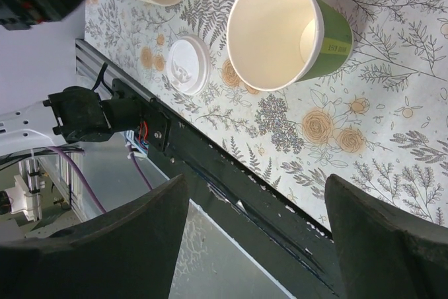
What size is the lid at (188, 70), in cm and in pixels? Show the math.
Real size ≈ 8.9 cm
Edges: (186, 93), (192, 35)
Size in the image = √((192 − 186)² + (93 − 35)²) = 58 px
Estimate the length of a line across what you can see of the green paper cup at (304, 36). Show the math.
Real size ≈ 11.8 cm
Edges: (226, 36), (352, 36)
Size in the image = 352 − 226 = 126 px
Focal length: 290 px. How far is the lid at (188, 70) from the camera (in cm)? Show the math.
Depth = focal length × real size ÷ size in the image = 290 × 8.9 ÷ 58 = 44.5 cm
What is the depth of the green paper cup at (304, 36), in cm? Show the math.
Depth = focal length × real size ÷ size in the image = 290 × 11.8 ÷ 126 = 27.2 cm
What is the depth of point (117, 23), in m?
0.562
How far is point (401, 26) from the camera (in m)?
0.262
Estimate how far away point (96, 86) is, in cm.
65.9
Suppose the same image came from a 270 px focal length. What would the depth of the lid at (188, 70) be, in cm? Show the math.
Depth = focal length × real size ÷ size in the image = 270 × 8.9 ÷ 58 = 41.4 cm
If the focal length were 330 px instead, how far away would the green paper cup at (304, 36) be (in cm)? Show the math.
Depth = focal length × real size ÷ size in the image = 330 × 11.8 ÷ 126 = 30.9 cm
